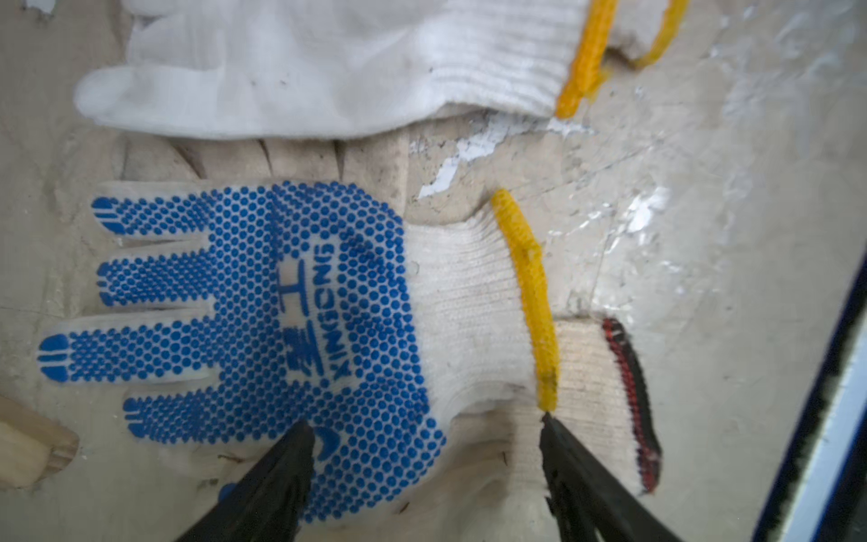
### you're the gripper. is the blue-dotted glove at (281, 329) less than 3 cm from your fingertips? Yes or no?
No.

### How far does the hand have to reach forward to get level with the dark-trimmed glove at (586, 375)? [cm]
2.3

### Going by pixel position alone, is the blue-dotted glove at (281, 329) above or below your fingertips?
Above.

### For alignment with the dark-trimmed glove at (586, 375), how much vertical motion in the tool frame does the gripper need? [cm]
up: 0.1

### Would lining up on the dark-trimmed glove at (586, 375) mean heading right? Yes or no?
Yes.

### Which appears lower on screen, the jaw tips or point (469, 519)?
Point (469, 519).

